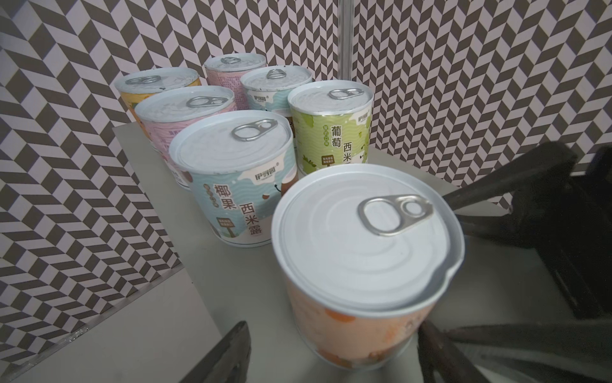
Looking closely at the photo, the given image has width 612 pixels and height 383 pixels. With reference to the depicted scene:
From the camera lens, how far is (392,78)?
61.5cm

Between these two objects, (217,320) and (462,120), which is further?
(462,120)

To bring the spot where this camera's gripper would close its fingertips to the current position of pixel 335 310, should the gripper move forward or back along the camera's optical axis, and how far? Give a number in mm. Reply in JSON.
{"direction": "back", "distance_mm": 29}

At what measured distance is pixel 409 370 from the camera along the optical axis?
0.340 ft

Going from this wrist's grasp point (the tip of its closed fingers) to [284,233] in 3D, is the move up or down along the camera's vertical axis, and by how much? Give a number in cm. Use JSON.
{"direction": "up", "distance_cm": 4.2}

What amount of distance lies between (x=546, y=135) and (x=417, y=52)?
34.2cm

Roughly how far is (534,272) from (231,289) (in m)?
0.20

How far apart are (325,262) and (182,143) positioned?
0.411 ft

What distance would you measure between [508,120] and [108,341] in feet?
3.20

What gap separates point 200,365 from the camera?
6.7cm

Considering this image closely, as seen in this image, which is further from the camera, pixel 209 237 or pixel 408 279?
pixel 209 237

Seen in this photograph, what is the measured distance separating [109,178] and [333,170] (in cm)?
50.4

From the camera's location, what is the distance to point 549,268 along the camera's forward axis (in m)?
0.14

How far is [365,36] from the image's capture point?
0.60 m

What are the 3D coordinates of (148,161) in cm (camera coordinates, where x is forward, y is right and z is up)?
(23.0, -19.6, 4.8)

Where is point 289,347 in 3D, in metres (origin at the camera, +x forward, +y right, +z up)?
(0.112, -0.021, -0.068)

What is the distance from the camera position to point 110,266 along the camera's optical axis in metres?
0.46

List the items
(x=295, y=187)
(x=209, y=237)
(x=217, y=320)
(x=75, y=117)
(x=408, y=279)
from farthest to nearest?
(x=75, y=117)
(x=209, y=237)
(x=217, y=320)
(x=295, y=187)
(x=408, y=279)

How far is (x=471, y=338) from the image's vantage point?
0.10 metres

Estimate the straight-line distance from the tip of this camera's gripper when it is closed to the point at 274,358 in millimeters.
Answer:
38

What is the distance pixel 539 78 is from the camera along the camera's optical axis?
42.8cm

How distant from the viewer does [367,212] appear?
9.2 cm

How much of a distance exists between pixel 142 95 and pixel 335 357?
0.881ft

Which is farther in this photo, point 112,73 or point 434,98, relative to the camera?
point 434,98

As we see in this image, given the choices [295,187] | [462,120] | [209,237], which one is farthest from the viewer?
[462,120]

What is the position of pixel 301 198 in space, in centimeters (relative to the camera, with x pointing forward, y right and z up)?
(9.7, -1.2, 0.4)

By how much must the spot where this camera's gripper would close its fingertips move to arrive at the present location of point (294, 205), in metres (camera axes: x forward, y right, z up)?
(0.001, -0.014, 0.052)
